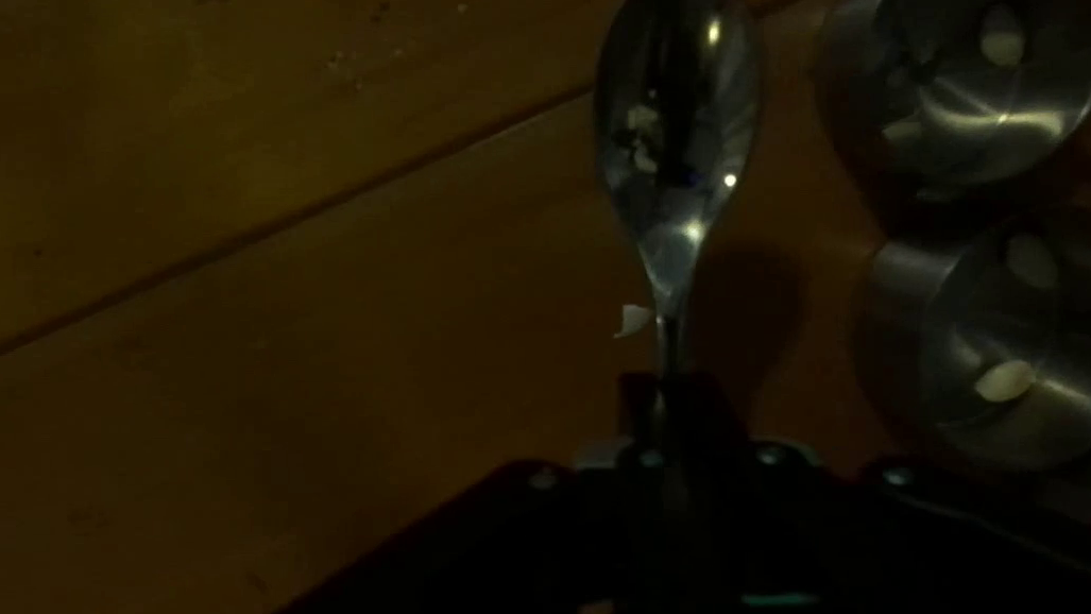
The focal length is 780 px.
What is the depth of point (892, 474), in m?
0.12
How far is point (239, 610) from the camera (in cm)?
21.7
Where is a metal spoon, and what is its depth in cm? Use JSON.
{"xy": [679, 66], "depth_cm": 15.7}
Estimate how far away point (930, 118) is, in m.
0.20
